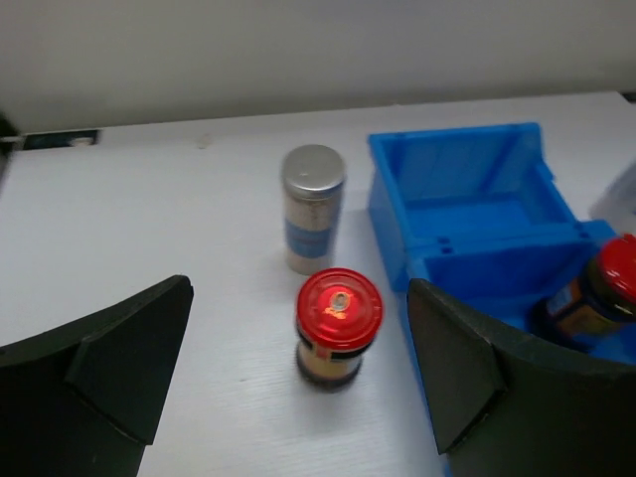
which way to nudge the arm for the red-capped bottle seen at (338, 323), left or right
Tell me briefly.
I'd say right.

Compute the distance along the gripper's forward axis from the finger tips to the red-capped bottle seen at (338, 323). (in centimeters) Tell me briefly.
The red-capped bottle seen at (338, 323) is 5.1 centimeters ahead.

